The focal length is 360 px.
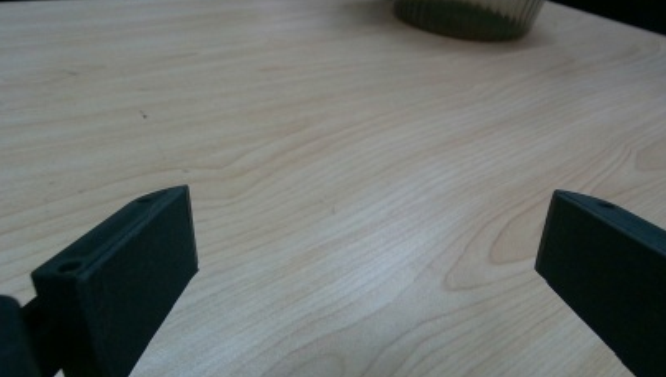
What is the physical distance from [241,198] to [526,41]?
38.4 cm

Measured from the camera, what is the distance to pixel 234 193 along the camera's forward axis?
17.9 cm

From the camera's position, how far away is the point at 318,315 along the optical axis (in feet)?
0.437

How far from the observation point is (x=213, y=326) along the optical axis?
0.416 ft

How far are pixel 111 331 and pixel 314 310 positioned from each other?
0.271ft

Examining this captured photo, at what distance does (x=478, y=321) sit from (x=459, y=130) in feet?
0.470

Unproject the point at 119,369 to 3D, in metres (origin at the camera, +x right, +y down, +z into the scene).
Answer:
(-0.038, 0.032, 0.063)

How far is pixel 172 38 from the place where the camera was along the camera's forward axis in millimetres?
330

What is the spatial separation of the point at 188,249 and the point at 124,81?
0.230 metres

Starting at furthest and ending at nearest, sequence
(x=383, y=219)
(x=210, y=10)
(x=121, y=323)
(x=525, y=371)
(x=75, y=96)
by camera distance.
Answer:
1. (x=210, y=10)
2. (x=75, y=96)
3. (x=383, y=219)
4. (x=525, y=371)
5. (x=121, y=323)

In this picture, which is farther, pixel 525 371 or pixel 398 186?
pixel 398 186

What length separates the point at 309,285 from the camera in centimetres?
14.2

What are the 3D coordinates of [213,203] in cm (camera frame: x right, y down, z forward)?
(-5.8, 0.7, 17.3)

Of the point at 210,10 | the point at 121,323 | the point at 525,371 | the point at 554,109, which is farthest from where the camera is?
the point at 210,10

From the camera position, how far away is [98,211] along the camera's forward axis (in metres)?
0.163

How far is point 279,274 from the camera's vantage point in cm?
14.5

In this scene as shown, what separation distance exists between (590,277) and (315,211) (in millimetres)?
117

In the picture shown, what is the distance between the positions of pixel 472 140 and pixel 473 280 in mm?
115

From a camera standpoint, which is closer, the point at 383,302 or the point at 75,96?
the point at 383,302

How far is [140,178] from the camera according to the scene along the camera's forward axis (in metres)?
0.182

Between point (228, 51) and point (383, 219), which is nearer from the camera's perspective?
point (383, 219)

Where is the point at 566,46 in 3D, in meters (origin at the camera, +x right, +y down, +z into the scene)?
(0.262, -0.160, 0.399)

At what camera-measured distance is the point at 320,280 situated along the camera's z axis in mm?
145
